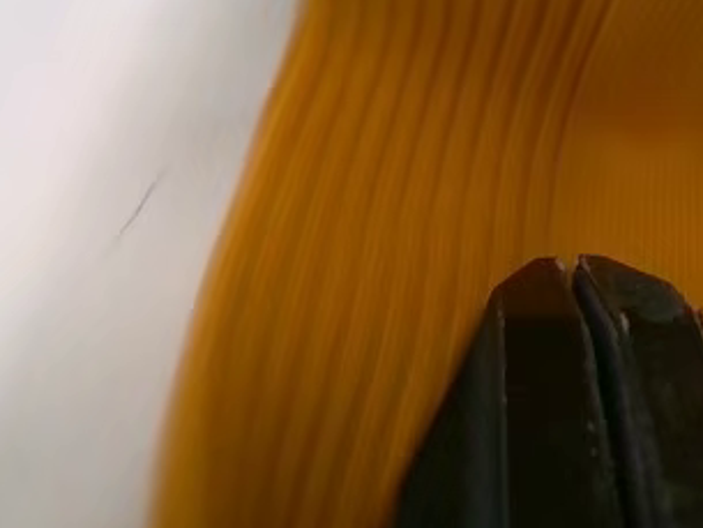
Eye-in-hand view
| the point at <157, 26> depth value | 12.5 cm |
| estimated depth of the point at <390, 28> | 9.6 cm |
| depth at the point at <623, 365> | 6.8 cm |
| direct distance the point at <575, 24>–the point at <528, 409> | 4.8 cm |
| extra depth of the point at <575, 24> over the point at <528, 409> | 2.9 cm |
